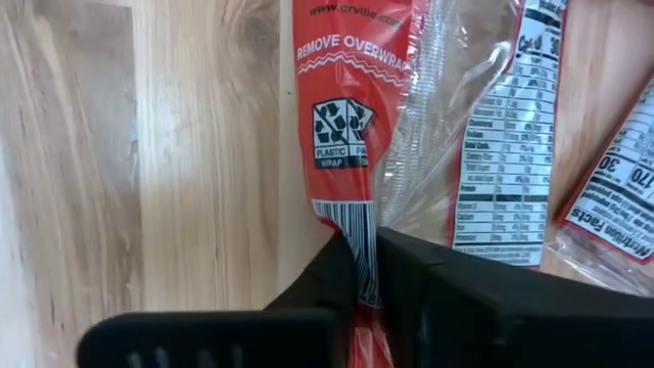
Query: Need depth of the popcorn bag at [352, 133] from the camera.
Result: 3.4 inches
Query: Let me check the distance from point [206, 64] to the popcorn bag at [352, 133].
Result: 1.8 inches
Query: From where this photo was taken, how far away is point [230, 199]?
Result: 3.9 inches
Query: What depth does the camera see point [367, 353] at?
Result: 3.1 inches
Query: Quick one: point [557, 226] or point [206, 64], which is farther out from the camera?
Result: Point [557, 226]
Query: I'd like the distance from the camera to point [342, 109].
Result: 3.4 inches
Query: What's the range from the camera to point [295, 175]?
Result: 4.1 inches
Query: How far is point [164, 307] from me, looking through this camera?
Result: 3.9 inches
